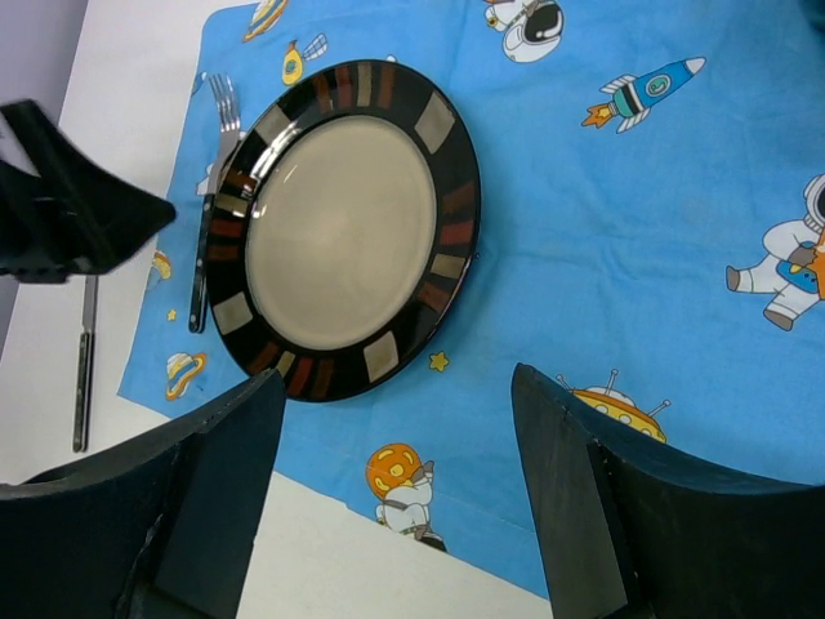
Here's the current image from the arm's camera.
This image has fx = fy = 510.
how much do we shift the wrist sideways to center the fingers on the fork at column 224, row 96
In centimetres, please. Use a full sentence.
In the left-right direction, the fork at column 224, row 96 is displaced from the claw by 15.8 centimetres left.
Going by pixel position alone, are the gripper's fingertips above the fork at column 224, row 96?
No.
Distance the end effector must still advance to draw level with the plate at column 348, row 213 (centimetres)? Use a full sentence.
In the pointing direction, the distance still to close between the jaws and the plate at column 348, row 213 is 18.8 centimetres.
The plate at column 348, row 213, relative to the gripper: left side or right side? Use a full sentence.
In this image, the plate at column 348, row 213 sits on the gripper's left.
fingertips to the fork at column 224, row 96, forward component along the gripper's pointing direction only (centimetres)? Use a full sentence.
The forward offset of the fork at column 224, row 96 from the gripper's fingertips along the gripper's pointing direction is 34.6 centimetres.
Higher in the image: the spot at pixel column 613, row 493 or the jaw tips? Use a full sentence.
The jaw tips are higher in the image.
